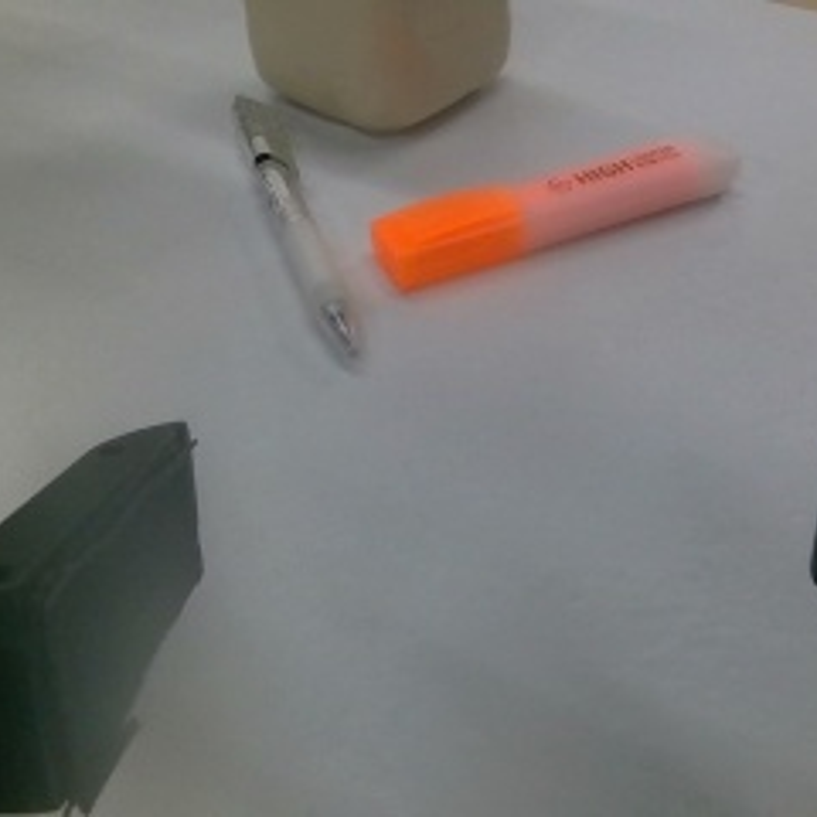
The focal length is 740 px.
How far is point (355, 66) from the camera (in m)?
0.246
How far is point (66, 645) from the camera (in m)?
0.062
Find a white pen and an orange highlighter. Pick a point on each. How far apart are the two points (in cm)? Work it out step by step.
White pen: pixel (260, 120), depth ~ 26.3 cm
Orange highlighter: pixel (468, 229), depth ~ 20.8 cm
Offset across the image ~ 8.9 cm
Depth offset = 26.3 - 20.8 = 5.5 cm
Distance = sqrt(offset across the image**2 + depth offset**2) = sqrt(8.9**2 + 5.5**2) = 10.5 cm
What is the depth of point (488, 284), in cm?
21.0
